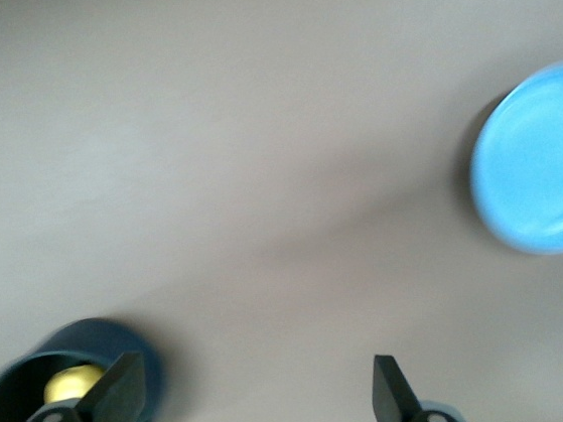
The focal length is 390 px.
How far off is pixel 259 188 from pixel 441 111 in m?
0.220

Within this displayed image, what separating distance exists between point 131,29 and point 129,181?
0.519 feet

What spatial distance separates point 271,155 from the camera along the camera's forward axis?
0.433m

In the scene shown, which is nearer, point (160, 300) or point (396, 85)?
point (396, 85)

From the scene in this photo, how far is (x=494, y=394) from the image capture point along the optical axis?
48.9 centimetres

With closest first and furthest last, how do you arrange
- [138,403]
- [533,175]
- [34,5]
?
[138,403]
[34,5]
[533,175]

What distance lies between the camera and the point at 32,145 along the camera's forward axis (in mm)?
424

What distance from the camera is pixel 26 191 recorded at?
43.1 centimetres

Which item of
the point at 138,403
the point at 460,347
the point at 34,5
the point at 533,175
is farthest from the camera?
the point at 460,347

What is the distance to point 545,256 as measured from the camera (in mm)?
460

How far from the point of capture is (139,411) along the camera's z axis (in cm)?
14.5

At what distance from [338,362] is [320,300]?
3.33 inches

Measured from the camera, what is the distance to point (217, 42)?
412 millimetres

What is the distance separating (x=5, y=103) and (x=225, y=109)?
232 mm

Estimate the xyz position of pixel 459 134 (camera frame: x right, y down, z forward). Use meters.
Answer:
(0.200, -0.086, 0.434)

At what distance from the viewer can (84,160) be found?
42.7 cm

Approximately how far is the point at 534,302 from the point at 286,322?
30.7 cm

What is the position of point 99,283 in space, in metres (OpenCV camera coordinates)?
(-0.211, 0.084, 0.450)

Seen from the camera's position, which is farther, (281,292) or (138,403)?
(281,292)

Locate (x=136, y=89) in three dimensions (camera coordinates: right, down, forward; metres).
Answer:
(-0.154, -0.129, 0.418)

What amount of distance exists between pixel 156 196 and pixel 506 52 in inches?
16.35

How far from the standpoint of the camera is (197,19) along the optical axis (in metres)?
0.408
